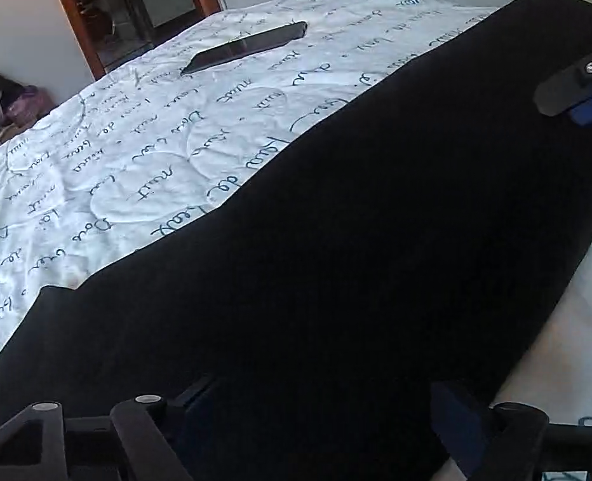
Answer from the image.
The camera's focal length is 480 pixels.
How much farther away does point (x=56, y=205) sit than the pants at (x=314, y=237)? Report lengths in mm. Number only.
181
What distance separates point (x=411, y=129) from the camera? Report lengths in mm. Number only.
248
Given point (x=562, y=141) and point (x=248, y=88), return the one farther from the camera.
point (x=248, y=88)
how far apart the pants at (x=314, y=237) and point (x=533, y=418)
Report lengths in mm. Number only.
142
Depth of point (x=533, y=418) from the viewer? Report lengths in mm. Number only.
87
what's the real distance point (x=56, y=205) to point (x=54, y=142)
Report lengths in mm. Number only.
205
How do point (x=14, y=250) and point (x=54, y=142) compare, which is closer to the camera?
point (x=14, y=250)
